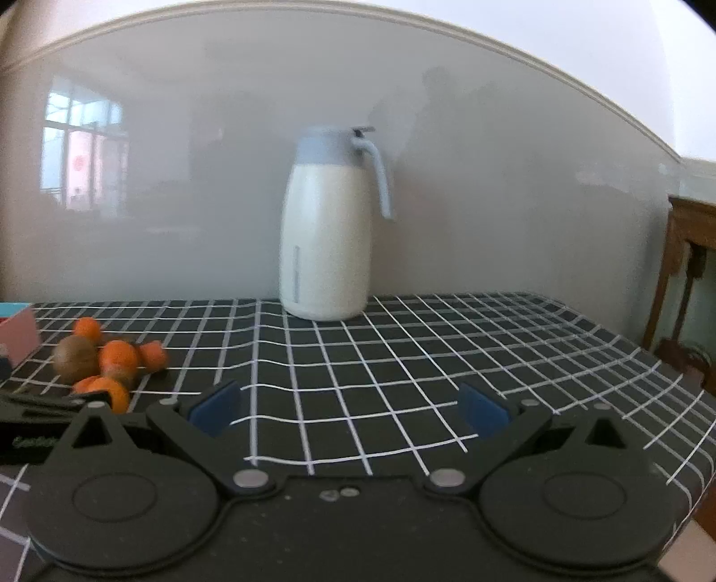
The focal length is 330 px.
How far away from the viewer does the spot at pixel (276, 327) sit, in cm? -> Estimated at 42.4 centimetres.
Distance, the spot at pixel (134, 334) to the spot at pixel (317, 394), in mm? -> They're about 266 millimetres apart.
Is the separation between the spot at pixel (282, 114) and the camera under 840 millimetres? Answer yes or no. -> yes
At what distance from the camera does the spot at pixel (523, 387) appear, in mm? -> About 313 millimetres from the camera.
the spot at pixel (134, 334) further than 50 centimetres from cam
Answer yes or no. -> no
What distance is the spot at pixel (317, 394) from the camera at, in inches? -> It's about 11.6 inches away.
